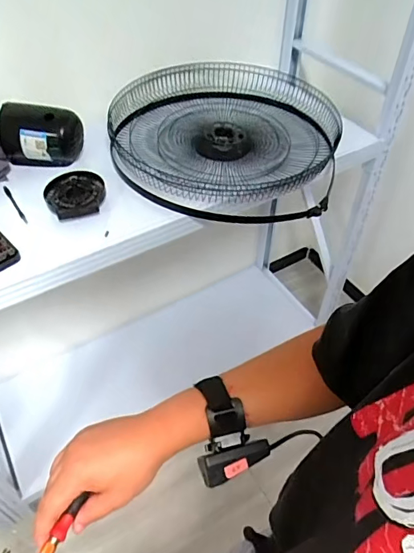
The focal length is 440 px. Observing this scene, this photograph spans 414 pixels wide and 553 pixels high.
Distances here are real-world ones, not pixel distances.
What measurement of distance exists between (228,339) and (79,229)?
3.523ft

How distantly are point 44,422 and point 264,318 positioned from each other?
0.900 meters

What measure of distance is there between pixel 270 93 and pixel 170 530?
126.2 cm

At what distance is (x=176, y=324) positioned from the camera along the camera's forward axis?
5.544ft

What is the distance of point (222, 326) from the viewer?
1.749 m

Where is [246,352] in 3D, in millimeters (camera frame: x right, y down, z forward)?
(164, 315, 1816)

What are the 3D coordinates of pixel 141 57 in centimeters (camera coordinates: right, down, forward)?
(-16.7, -55.4, 111.7)

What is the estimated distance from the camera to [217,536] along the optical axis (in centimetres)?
130.3

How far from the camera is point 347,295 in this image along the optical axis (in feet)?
5.775

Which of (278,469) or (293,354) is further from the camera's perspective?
(278,469)

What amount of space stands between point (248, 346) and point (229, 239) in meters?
0.459

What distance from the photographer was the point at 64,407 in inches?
62.51

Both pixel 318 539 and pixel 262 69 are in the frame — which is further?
pixel 262 69

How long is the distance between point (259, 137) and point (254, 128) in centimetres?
3.2

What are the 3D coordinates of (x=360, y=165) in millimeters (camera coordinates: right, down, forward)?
(376, -272, 1078)

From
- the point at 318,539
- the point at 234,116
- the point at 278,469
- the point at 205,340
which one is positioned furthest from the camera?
the point at 205,340

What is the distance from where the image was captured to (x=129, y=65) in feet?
3.860

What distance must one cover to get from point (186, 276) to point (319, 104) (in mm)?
897

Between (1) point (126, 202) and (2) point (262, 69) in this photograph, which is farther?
(2) point (262, 69)

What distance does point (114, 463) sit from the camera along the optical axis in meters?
0.393

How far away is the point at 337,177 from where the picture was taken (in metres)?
1.084

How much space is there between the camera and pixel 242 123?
101.3 cm

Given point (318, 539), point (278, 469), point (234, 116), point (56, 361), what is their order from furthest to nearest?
point (56, 361) → point (278, 469) → point (234, 116) → point (318, 539)
